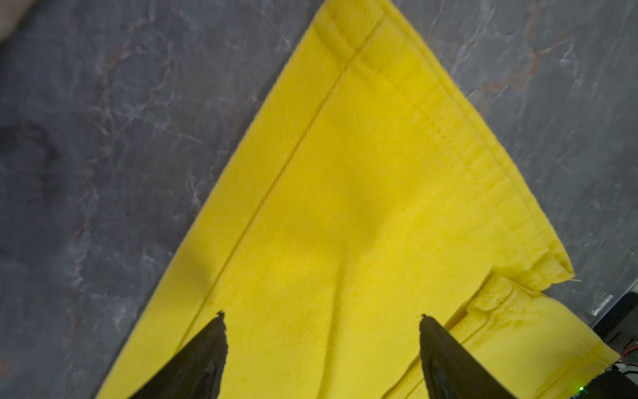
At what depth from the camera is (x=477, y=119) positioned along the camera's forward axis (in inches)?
4.35

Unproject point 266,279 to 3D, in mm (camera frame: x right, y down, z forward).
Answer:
(-25, 35, 113)

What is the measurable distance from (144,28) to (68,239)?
74mm

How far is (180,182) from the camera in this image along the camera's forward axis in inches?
3.52

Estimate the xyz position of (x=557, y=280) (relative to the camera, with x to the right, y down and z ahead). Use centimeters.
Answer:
(16.4, 5.2, 16.2)

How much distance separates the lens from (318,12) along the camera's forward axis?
0.265 feet

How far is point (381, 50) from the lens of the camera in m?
0.089

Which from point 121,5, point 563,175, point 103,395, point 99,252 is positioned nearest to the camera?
point 121,5

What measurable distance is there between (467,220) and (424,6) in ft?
0.320

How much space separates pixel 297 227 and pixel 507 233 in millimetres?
126

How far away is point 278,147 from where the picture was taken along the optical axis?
0.093 meters

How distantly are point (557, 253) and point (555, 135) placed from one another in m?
0.078

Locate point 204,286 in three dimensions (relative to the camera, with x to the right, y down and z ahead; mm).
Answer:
(-51, 36, 106)

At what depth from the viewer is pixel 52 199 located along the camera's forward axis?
81 mm

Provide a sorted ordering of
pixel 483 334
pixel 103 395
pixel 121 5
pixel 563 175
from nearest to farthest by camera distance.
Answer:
pixel 121 5 < pixel 103 395 < pixel 563 175 < pixel 483 334

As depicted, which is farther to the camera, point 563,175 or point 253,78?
point 563,175

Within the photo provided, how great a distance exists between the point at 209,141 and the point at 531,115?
15.3cm

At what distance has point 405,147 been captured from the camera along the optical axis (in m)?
0.105

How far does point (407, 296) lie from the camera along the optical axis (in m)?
0.139

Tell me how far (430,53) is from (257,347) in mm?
153

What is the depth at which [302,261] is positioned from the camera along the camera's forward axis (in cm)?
11.4

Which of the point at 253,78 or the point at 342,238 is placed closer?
the point at 253,78
